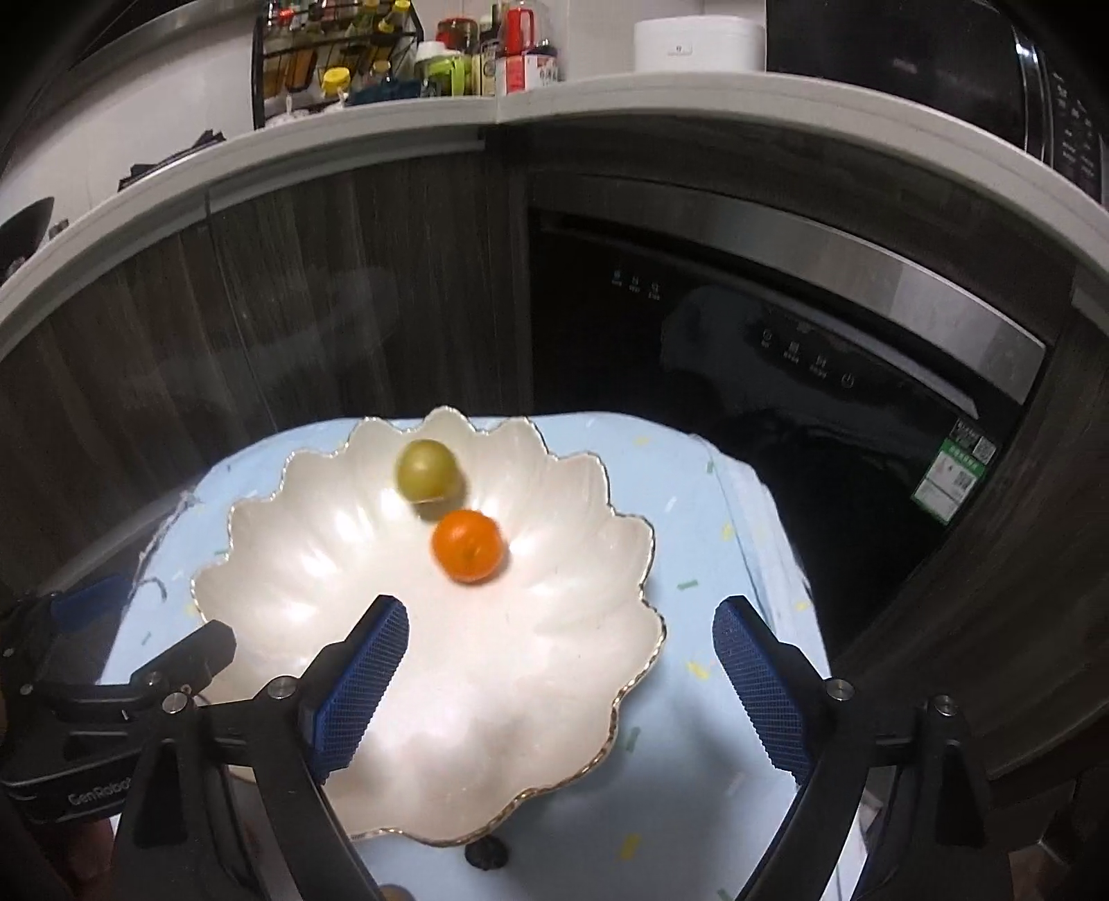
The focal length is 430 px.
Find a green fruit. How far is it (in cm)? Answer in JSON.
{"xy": [429, 473], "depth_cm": 27.1}
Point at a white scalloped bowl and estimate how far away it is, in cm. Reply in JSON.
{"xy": [518, 667], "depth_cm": 23.2}
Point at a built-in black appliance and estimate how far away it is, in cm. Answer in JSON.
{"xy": [872, 389], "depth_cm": 26.8}
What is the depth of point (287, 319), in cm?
41.7
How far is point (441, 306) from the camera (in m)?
0.553
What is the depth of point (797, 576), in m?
0.267
